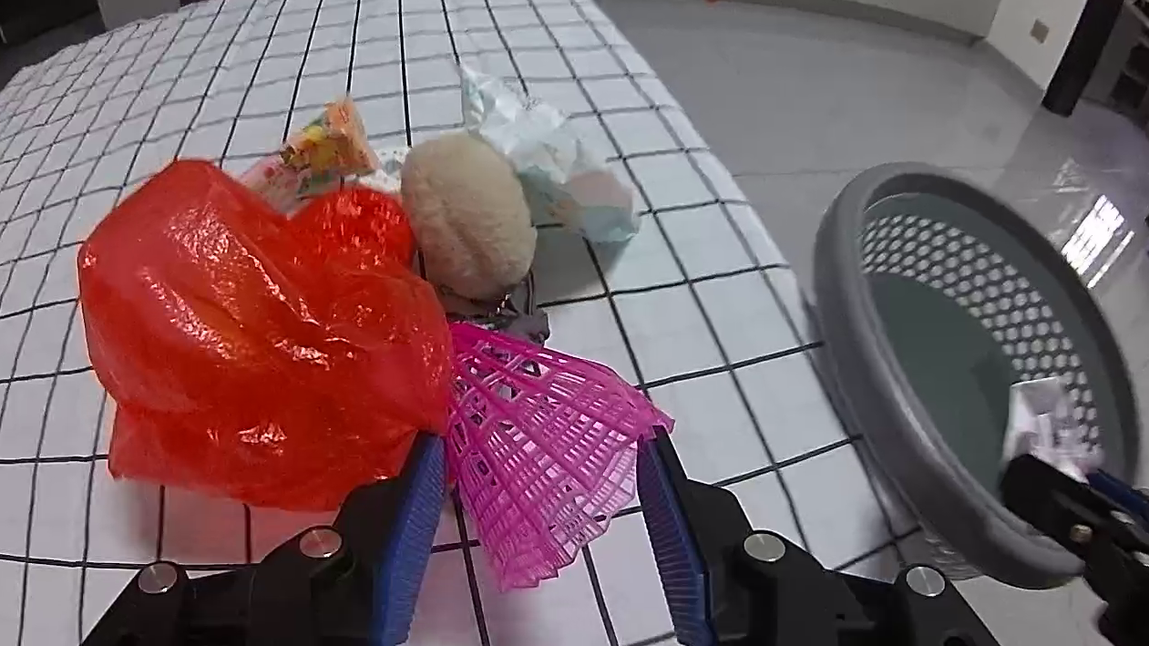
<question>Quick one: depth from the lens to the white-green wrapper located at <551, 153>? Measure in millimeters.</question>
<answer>217mm</answer>
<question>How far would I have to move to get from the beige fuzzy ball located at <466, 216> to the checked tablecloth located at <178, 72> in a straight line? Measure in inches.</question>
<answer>14.5in</answer>
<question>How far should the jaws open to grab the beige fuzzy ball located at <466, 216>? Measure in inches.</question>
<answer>1.7in</answer>
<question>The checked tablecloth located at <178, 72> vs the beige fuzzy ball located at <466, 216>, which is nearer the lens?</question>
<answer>the beige fuzzy ball</answer>
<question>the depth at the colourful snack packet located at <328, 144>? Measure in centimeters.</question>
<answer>24.7cm</answer>
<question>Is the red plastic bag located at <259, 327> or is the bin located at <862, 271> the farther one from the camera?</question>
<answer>the bin</answer>
